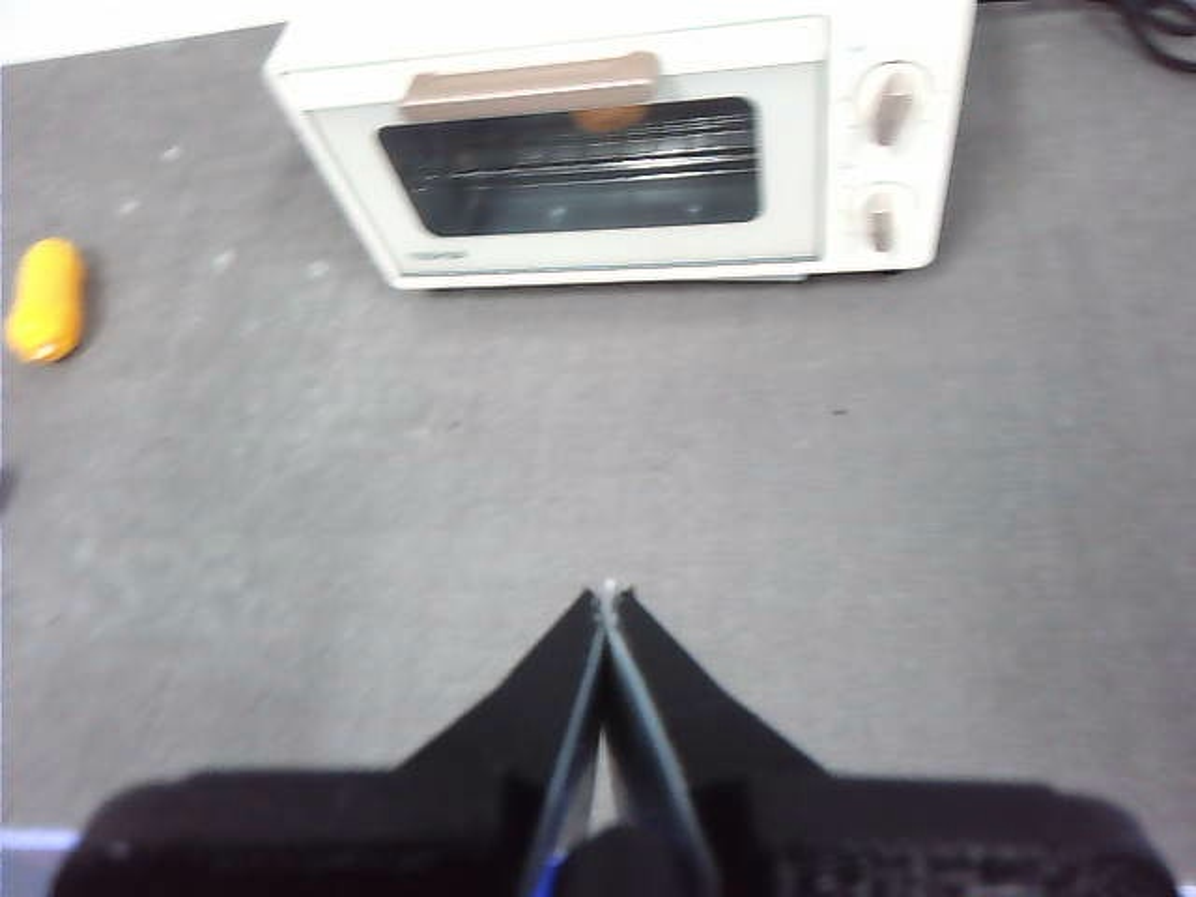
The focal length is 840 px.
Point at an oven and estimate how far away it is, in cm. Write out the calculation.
Pixel: (804, 131)
Edges: (303, 145), (952, 145)
Size in the image = 952 - 303 = 649 px
Physical size ≈ 36.7 cm
Depth = focal length × physical size / size in the image = 840 × 36.7 / 649 = 47.5 cm
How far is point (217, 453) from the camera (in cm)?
58.5
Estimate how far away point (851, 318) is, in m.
0.548
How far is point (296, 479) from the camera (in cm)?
56.1
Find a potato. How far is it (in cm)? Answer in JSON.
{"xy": [602, 122], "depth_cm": 46.6}
